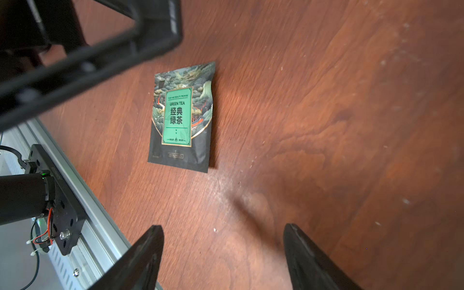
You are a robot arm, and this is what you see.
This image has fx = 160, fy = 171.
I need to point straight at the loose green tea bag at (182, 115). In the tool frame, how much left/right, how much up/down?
4.1 centimetres to the left, then 4.1 centimetres up

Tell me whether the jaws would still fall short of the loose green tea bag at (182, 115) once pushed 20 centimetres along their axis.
no

